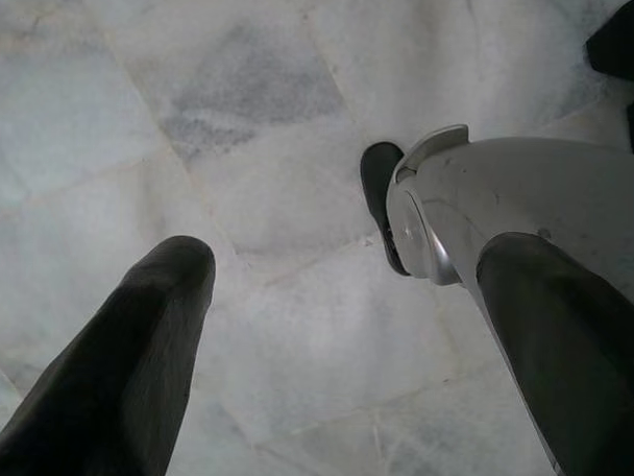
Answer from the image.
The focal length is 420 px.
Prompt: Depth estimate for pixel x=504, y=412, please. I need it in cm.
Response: 66.6

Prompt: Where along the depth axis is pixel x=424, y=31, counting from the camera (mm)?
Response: 551

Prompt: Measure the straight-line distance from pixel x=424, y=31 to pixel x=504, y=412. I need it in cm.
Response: 58.3

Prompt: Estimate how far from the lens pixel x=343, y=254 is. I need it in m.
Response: 0.619

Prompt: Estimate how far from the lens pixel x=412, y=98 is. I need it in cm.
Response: 56.9

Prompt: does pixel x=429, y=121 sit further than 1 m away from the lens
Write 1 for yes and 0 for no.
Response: 0

